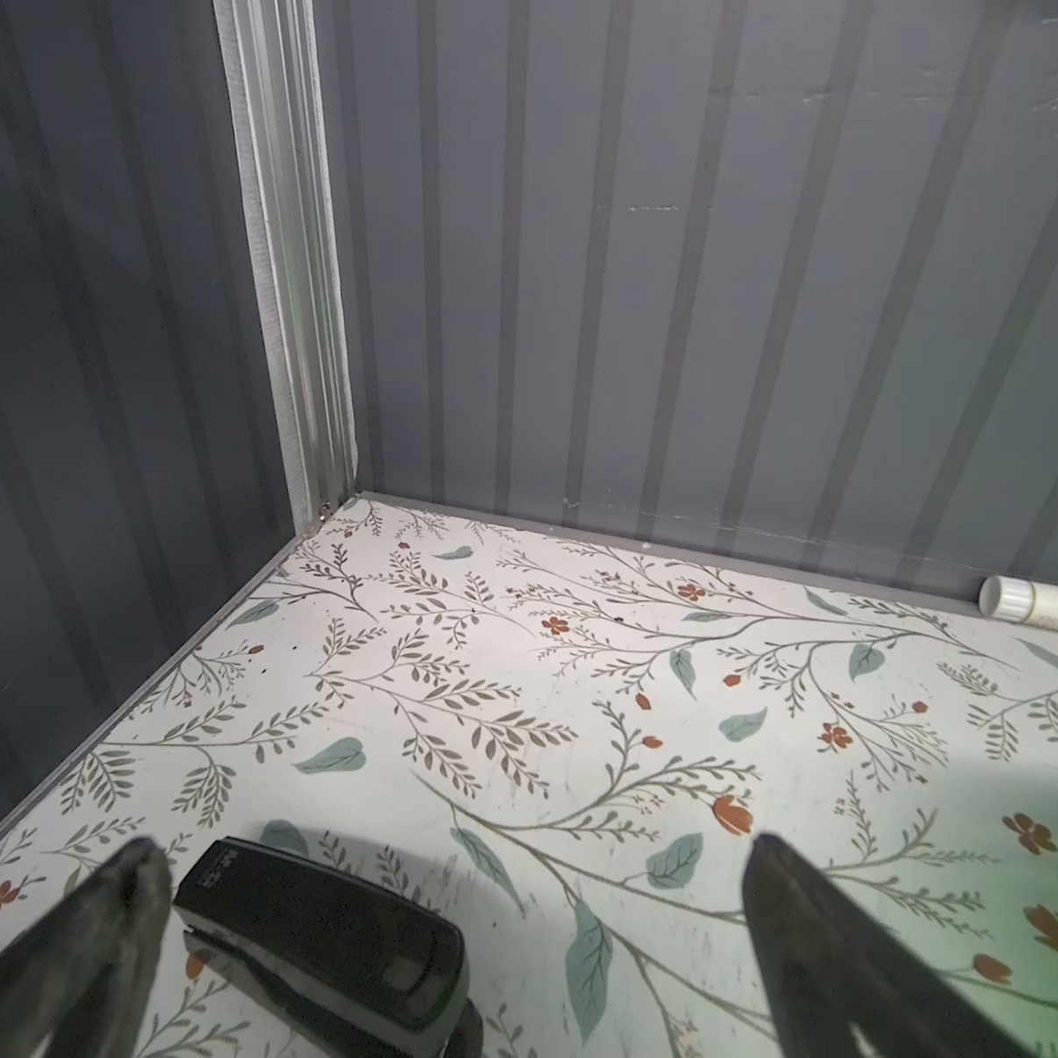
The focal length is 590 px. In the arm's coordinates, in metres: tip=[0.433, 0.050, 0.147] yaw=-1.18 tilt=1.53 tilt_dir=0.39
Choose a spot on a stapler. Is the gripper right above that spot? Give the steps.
Stapler: pixel (317, 942)
Spot straight below the gripper: below the image
Error right in the image ≈ -0.037 m
Error up in the image ≈ 0.037 m
Image right, in the arm's axes = (cos(yaw), sin(yaw)) = (cos(-1.18), sin(-1.18)) = (0.381, -0.925)
Image up, in the arm's axes = (-sin(yaw), cos(yaw)) = (0.925, 0.381)
Move = error right × image right + error up × image up = -0.037 × (0.381, -0.925) + 0.037 × (0.925, 0.381) = (0.020, 0.048) m
Goal = tip + move = (0.433, 0.050) + (0.020, 0.048) = (0.453, 0.098) m
Distance to move = √(0.020² + 0.048²) = 0.052 m
Lined up (within 0.02 m)? 0.052 ≥ 0.02, so no
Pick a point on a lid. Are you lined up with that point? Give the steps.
Lid: pixel (1005, 597)
Spot straight below the gripper: below the image
Error right in the image ≈ 0.333 m
Error up in the image ≈ 0.228 m
Image right, in the arm's axes = (cos(yaw), sin(yaw)) = (cos(-1.18), sin(-1.18)) = (0.381, -0.925)
Image up, in the arm's axes = (-sin(yaw), cos(yaw)) = (0.925, 0.381)
Move = error right × image right + error up × image up = 0.333 × (0.381, -0.925) + 0.228 × (0.925, 0.381) = (0.338, -0.221) m
Goal = tip + move = (0.433, 0.050) + (0.338, -0.221) = (0.771, -0.171) m
Distance to move = √(0.338² + (-0.221)²) = 0.404 m
Lined up (within 0.02 m)? 0.404 ≥ 0.02, so no
